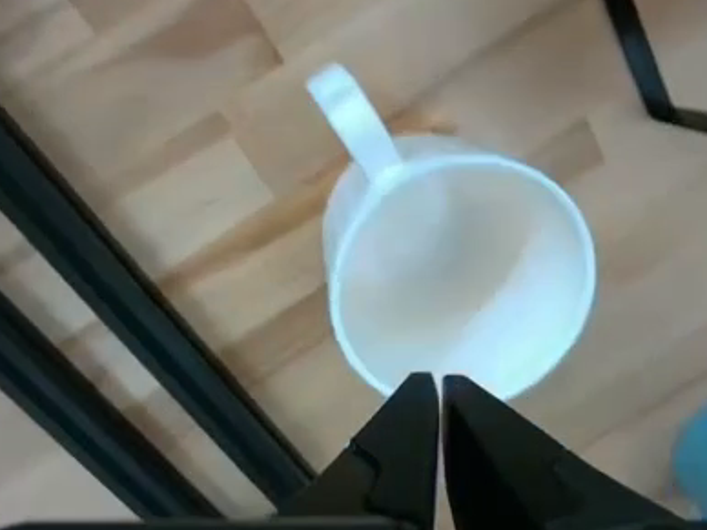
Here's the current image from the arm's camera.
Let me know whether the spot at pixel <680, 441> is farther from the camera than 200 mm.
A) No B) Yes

B)

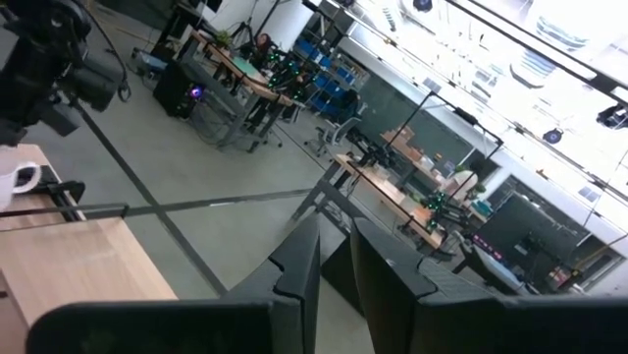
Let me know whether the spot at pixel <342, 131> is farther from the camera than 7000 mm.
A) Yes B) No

B)

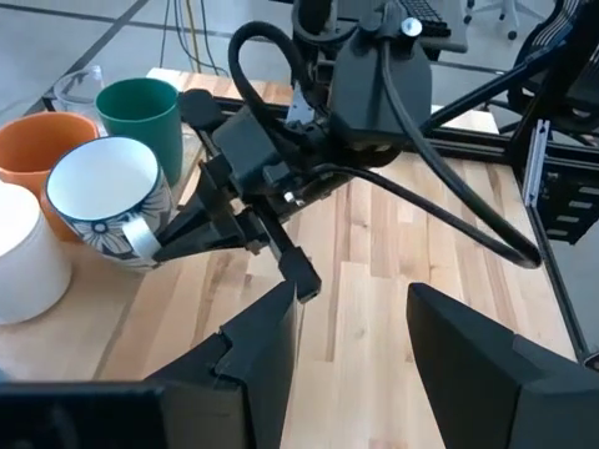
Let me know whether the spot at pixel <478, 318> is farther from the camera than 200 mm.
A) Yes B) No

B)

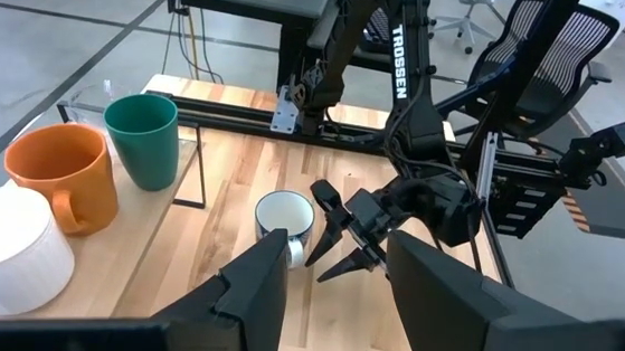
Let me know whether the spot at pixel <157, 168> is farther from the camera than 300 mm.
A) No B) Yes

B)

